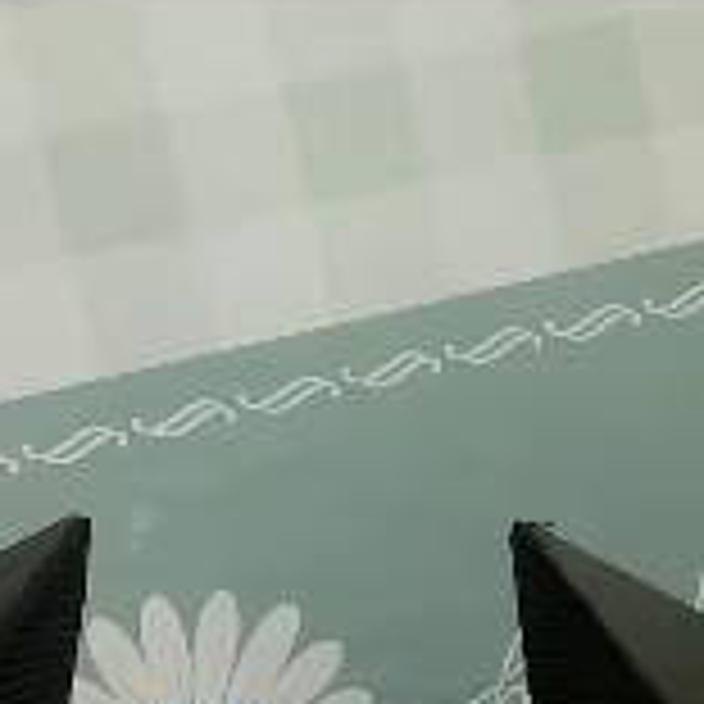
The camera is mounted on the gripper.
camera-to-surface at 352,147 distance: 35 centimeters
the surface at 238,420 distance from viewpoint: 35 centimeters
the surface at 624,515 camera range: 37 centimeters
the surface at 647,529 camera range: 37 centimeters
